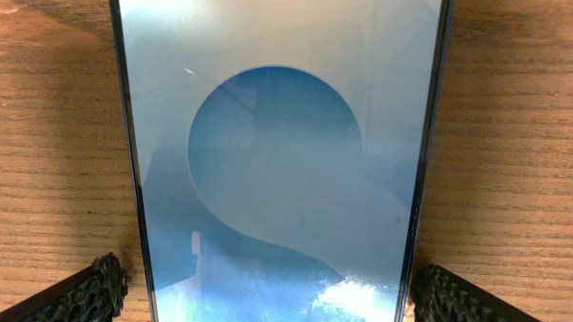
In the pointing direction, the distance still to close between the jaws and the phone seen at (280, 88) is 0.005m.
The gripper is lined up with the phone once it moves 0.004m to the right and 0.057m up.
